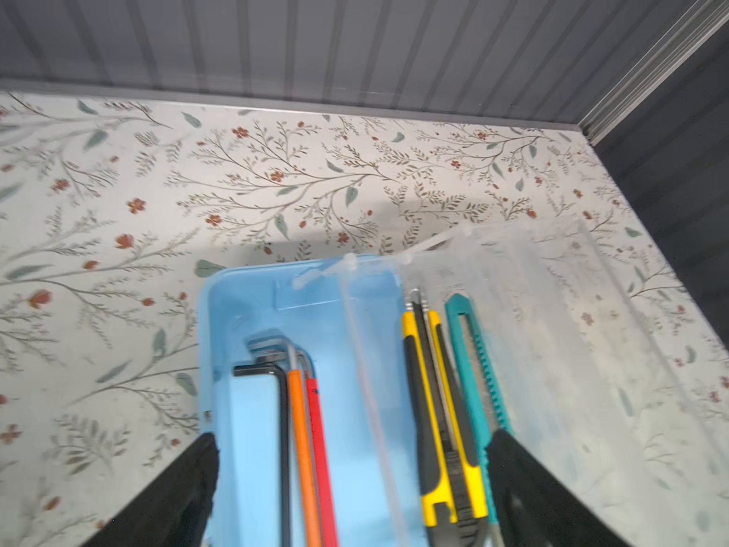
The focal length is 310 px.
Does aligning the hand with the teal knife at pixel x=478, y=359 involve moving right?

Yes.

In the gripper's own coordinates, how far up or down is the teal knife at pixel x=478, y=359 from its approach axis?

Down: 71 mm.

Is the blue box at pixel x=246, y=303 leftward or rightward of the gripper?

Left.

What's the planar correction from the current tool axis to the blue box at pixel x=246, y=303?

Left: 90 mm, then down: 54 mm.

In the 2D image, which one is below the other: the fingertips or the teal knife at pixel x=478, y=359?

The fingertips.

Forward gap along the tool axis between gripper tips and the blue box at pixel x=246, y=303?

168 mm.

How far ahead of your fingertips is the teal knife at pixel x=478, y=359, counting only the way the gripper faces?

119 mm.

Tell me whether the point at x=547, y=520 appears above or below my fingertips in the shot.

Below.

